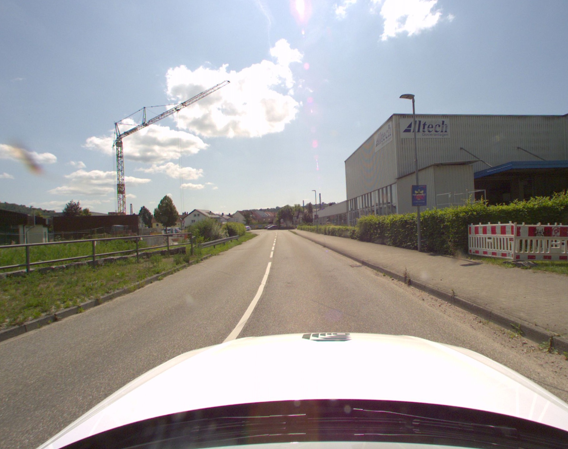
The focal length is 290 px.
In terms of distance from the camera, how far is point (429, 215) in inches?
442

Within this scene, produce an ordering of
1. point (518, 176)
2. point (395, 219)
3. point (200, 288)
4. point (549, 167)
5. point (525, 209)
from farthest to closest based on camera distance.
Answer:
point (518, 176), point (549, 167), point (395, 219), point (525, 209), point (200, 288)

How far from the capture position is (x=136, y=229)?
60.1 metres

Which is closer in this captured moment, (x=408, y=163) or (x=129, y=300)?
(x=129, y=300)

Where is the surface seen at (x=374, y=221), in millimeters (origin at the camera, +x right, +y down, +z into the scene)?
(5731, -198, 17732)

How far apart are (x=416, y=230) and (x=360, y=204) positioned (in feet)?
63.3

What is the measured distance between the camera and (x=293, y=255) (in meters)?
15.1

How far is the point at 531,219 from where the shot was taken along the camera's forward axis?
855cm

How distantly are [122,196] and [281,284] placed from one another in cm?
8695

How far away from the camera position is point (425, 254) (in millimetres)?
10397

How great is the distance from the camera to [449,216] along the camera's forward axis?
989cm

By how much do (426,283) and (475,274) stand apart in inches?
53.2

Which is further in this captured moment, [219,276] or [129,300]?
[219,276]

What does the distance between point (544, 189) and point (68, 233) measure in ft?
220

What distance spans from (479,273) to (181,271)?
1012 centimetres

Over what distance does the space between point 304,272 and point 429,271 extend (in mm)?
3758

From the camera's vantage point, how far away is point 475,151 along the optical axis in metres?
20.8

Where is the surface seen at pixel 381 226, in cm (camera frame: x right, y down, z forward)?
(585, 14, 1666)

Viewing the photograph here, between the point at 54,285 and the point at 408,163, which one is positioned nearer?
the point at 54,285

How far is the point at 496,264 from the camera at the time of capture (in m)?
7.21

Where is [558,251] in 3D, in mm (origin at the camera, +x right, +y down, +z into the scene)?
(8098, 796, 7599)

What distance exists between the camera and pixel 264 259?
45.2ft

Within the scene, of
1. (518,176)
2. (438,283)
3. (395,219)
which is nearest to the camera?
(438,283)
